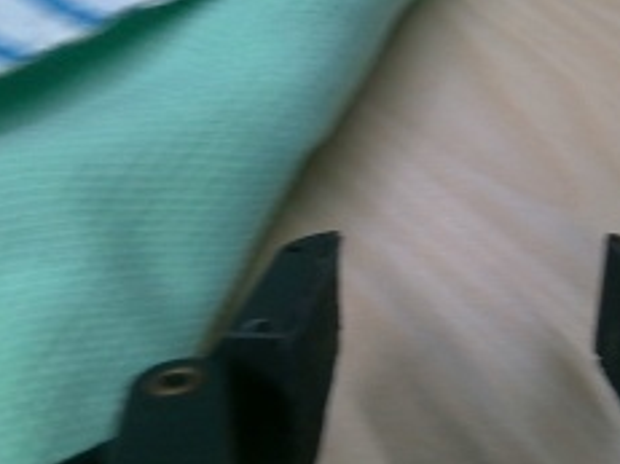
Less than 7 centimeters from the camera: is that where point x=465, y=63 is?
no

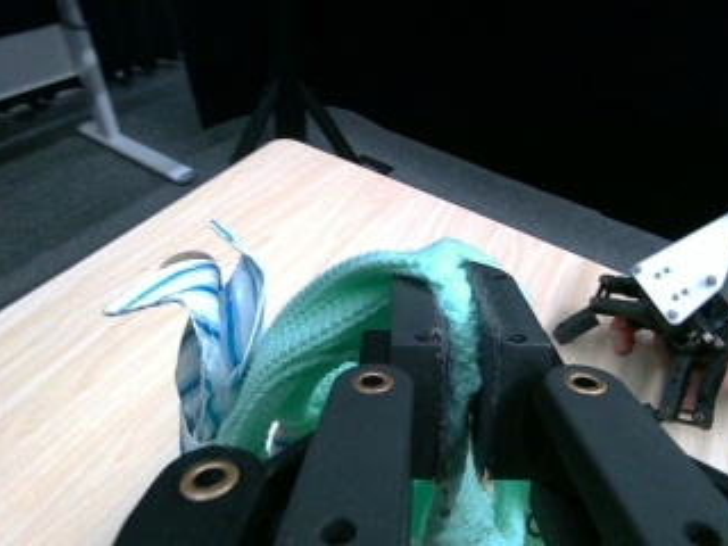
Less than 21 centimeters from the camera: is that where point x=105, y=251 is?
no

